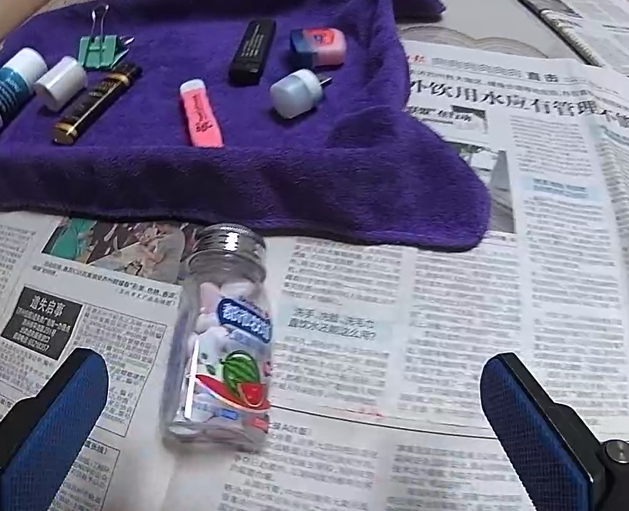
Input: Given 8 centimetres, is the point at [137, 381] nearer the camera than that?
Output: Nope
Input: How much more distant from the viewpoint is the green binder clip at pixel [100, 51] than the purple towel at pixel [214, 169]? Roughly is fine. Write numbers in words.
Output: Ten centimetres
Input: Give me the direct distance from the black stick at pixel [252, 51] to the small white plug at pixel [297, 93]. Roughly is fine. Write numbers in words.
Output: Seven centimetres
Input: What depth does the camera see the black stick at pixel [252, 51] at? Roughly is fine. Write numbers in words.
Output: Twenty-seven centimetres
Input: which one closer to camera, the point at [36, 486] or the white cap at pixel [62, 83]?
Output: The point at [36, 486]
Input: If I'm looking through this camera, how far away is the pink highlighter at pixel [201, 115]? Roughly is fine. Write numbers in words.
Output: Twenty-three centimetres
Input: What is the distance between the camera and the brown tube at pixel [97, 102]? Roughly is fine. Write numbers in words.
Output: Twenty-five centimetres
